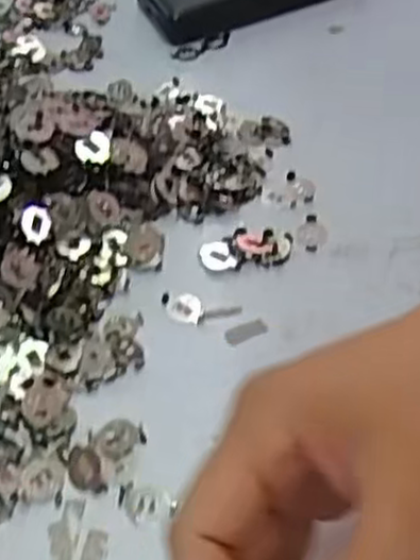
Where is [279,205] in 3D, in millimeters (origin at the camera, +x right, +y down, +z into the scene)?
(37, -40, 429)

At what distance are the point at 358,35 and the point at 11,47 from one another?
0.788 ft

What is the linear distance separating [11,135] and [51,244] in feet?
0.197

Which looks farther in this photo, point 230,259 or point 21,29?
point 21,29

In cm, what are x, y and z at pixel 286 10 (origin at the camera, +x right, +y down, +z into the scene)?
(5.4, -19.1, 55.2)

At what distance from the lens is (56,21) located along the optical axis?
0.559 meters

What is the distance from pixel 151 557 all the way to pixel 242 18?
1.180ft

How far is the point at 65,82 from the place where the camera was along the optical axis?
514mm

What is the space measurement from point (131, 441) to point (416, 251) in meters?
0.166

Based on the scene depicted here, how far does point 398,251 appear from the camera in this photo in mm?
402

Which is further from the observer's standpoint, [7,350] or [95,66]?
[95,66]

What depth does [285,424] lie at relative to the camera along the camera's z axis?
0.236 m

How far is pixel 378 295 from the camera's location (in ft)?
1.276

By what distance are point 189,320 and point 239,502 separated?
160mm

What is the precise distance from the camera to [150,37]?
1.765ft

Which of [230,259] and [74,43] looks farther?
[74,43]

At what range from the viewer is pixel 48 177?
1.311ft

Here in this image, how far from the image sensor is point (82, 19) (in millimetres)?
561

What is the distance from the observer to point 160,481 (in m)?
0.336

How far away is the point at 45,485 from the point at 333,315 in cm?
14.7

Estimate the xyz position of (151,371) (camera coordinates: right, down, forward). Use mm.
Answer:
(-26, 40, 370)

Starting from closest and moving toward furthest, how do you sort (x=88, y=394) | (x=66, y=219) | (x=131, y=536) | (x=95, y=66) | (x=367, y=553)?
(x=367, y=553)
(x=131, y=536)
(x=88, y=394)
(x=66, y=219)
(x=95, y=66)

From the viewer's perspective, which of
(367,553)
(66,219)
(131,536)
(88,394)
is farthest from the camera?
(66,219)
